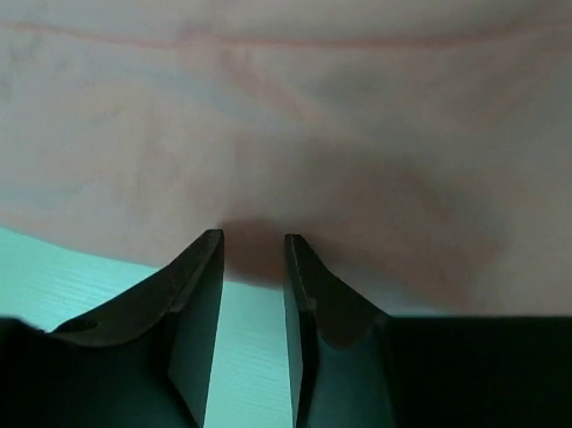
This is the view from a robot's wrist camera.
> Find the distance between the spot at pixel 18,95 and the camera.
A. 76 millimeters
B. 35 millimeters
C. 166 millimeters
C
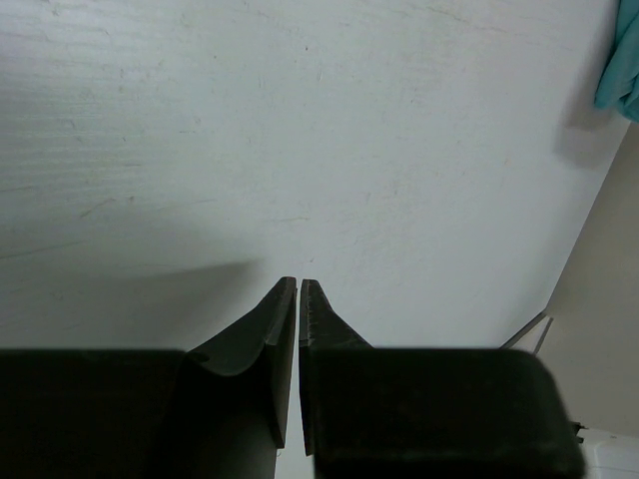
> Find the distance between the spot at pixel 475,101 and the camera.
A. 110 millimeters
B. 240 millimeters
B
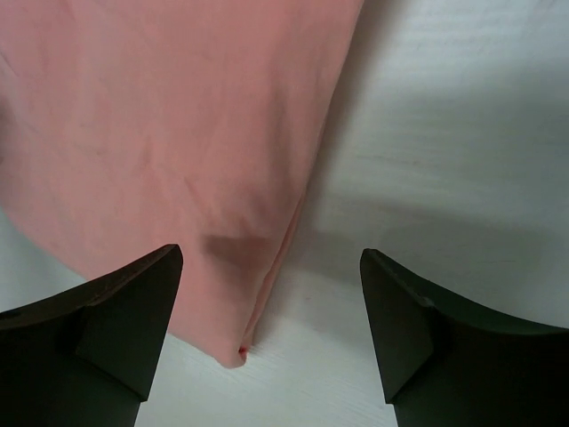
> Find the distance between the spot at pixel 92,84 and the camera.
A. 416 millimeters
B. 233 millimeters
B
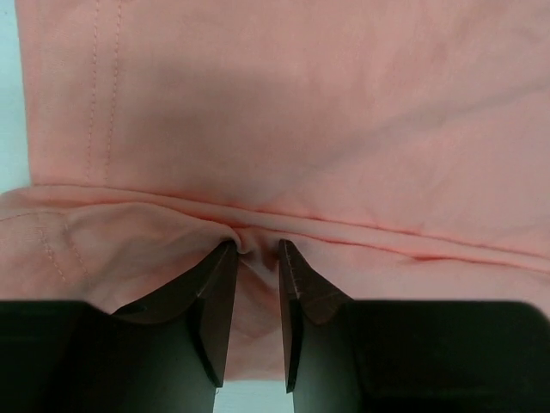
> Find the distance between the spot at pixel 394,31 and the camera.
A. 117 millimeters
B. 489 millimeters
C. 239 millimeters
A
